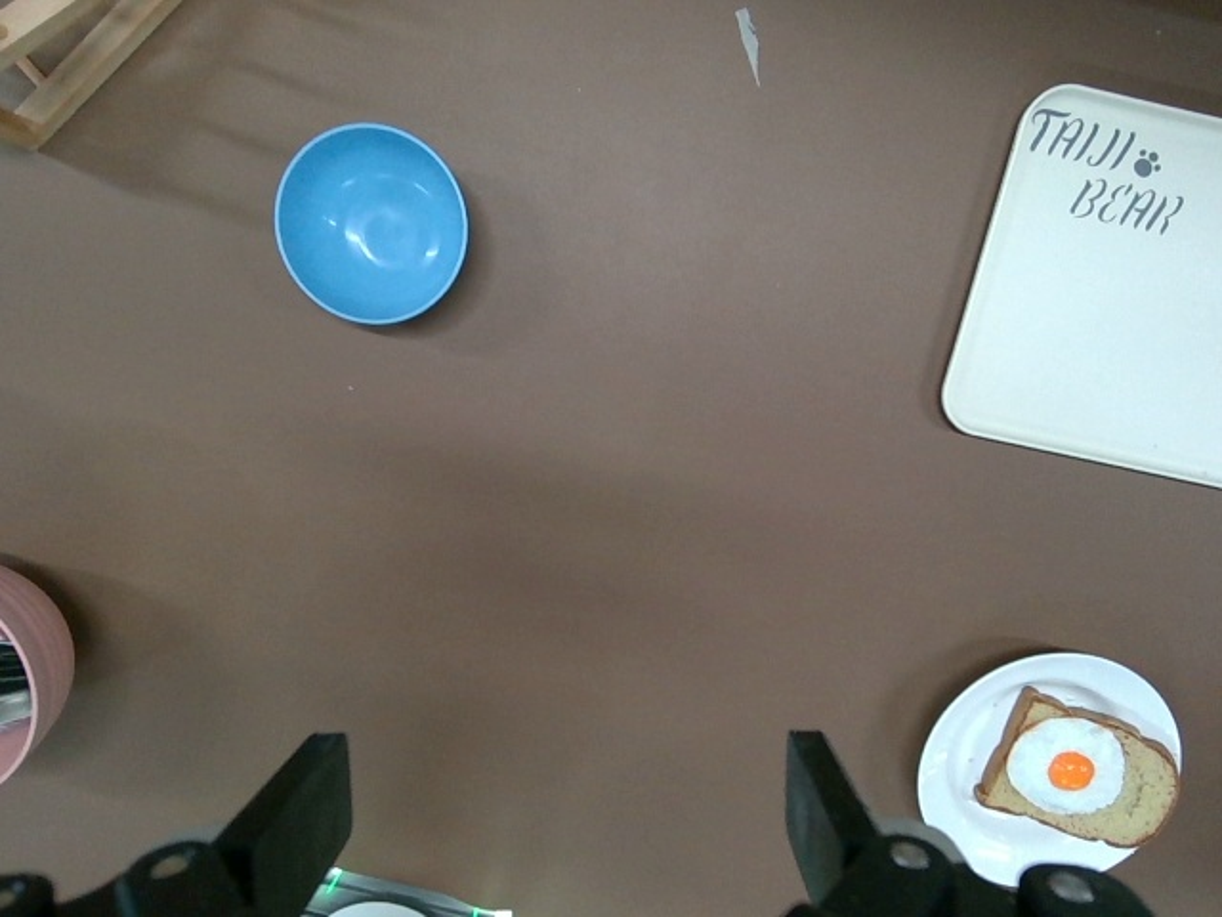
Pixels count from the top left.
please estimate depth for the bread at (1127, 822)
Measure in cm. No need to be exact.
61
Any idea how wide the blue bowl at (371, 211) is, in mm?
133
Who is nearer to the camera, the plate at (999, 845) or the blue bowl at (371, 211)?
blue bowl
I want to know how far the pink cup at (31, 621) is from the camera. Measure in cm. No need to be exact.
55
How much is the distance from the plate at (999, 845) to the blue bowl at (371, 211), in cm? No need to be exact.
75
